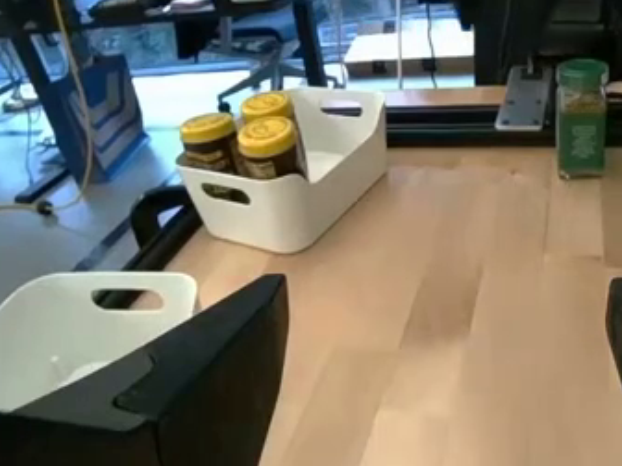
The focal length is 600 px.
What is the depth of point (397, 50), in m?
3.255
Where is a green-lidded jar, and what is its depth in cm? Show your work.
Pixel: (584, 73)
Endpoints: (579, 177), (583, 60)
Size in pixels = √((583 − 579)² + (177 − 60)²) = 117 px
Actual size ≈ 11.0 cm
Depth = focal length × actual size ÷ size in pixels = 600 × 11.0 ÷ 117 = 56.4 cm
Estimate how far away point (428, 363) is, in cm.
40.7
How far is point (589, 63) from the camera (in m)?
0.570
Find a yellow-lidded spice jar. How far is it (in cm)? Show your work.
Pixel: (267, 139)
Endpoints: (266, 119), (272, 178)
Size in pixels = √((272 − 266)² + (178 − 119)²) = 59 px
Actual size ≈ 5.1 cm
Depth = focal length × actual size ÷ size in pixels = 600 × 5.1 ÷ 59 = 51.9 cm
